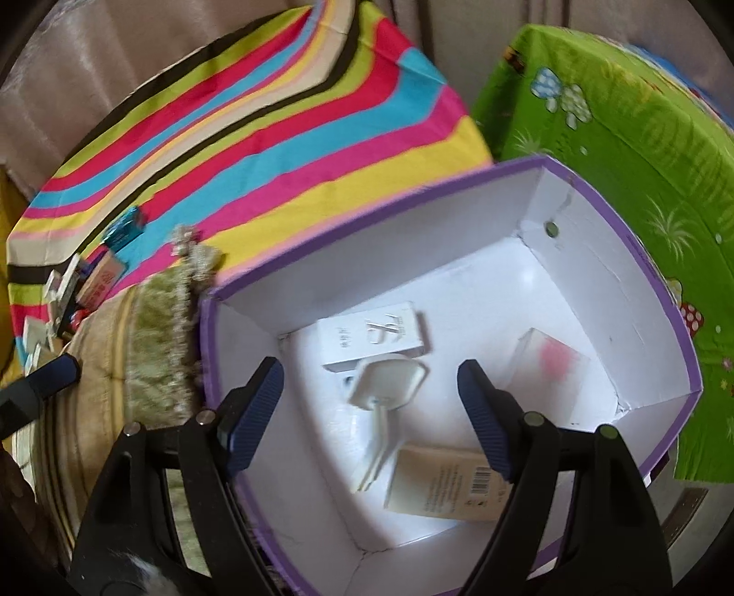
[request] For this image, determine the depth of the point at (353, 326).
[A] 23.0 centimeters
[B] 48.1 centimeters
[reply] A
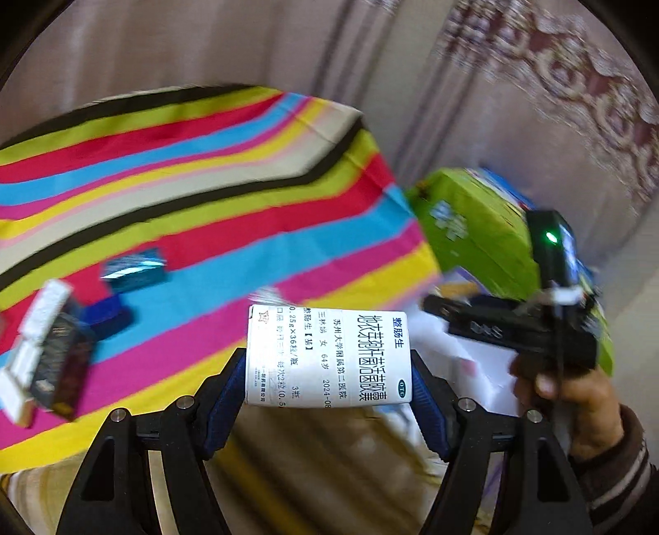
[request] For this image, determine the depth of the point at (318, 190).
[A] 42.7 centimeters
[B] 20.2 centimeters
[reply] A
